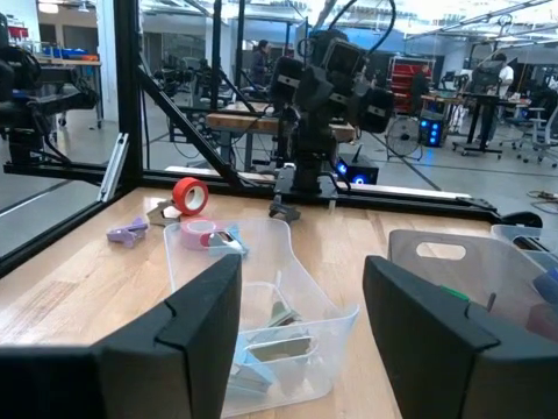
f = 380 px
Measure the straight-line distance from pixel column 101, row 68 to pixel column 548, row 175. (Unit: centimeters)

501.8 centimeters.

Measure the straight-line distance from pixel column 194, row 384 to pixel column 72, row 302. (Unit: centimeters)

39.6 centimeters.

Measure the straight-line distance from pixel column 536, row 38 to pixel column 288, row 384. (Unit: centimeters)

567.6 centimeters.

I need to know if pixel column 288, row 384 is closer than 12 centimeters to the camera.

No.

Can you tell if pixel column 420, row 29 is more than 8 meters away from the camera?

No.

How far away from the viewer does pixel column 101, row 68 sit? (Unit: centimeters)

404.6 centimeters.

